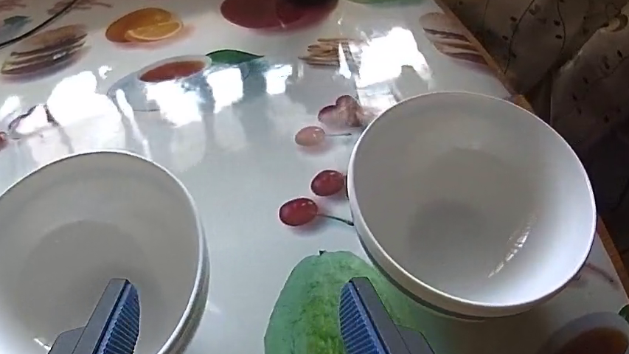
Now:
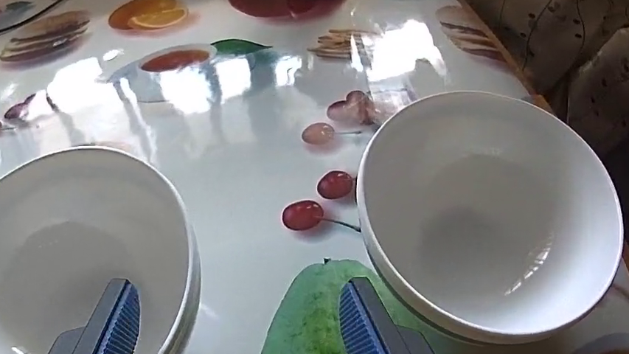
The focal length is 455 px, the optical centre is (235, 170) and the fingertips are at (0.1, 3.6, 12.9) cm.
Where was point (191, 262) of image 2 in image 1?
[201, 253]
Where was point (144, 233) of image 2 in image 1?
[155, 229]
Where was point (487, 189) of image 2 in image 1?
[469, 181]
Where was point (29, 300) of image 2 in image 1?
[45, 296]
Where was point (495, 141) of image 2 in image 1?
[476, 136]
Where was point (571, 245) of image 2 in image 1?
[548, 229]
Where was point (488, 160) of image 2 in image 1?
[470, 153]
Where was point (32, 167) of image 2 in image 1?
[43, 172]
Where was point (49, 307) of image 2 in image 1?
[64, 302]
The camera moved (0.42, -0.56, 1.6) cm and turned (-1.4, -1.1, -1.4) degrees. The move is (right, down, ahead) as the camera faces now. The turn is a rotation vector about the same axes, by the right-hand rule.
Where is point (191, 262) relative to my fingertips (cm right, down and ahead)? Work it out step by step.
In image 1: (201, 253)
Lens distortion: too large to triangulate
Estimated depth ≈ 13.4 cm
Right of the camera = (x − centre x) × depth ÷ focal length = (191 − 235) × 13.4 ÷ 455 = -1.3 cm
Down from the camera = (y − centre y) × depth ÷ focal length = (262 − 170) × 13.4 ÷ 455 = 2.7 cm
From the fingertips = (right, down, depth) − fingertips = (-1.3, 2.7, 13.4) − (0.1, 3.6, 12.9) = (-1.4, -0.9, 0.5) cm
Is that point where the fingertips would close? maybe
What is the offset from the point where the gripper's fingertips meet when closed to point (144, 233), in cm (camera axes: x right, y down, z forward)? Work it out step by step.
In image 1: (155, 229)
Lens distortion: small
With the camera's turn undone = (155, 229) rotated by (1.4, 1.1, 1.4) degrees = (163, 216)
Parallax in x = 163 − 144 = 19 px
Pixels from centre = 163 − 235 = -72 px
Depth = (focal length × move right − pixels from centre × move ahead) ÷ parallax = (455 × 0.42 − (-72) × 1.6) ÷ 19 = (191.1 − (-115.2)) ÷ 19 = 306.3 ÷ 19 = 16.1 cm
Right of the camera = (x − centre x) × depth ÷ focal length = (144 − 235) × 16.1 ÷ 455 = -3.2 cm
Down from the camera = (y − centre y) × depth ÷ focal length = (233 − 170) × 16.1 ÷ 455 = 2.2 cm
From the fingertips = (right, down, depth) − fingertips = (-3.2, 2.2, 16.1) − (0.1, 3.6, 12.9) = (-3.3, -1.4, 3.2) cm
Is that point where the fingertips would close? no
